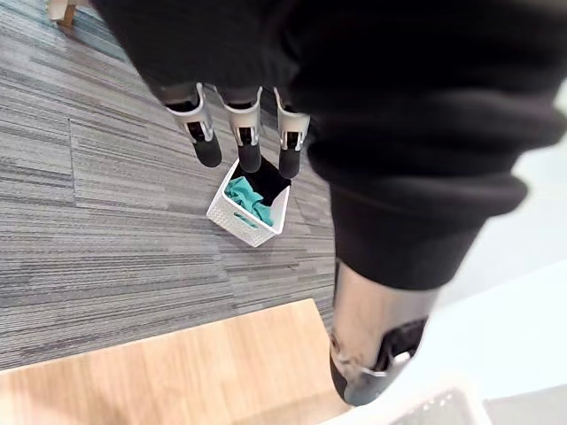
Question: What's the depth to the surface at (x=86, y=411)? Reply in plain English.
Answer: It's about 156 millimeters away.

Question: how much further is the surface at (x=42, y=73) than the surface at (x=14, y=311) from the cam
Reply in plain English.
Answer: Around 290 millimeters, I think.

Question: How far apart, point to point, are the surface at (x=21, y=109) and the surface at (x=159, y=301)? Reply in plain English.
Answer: I'd say 596 millimeters.

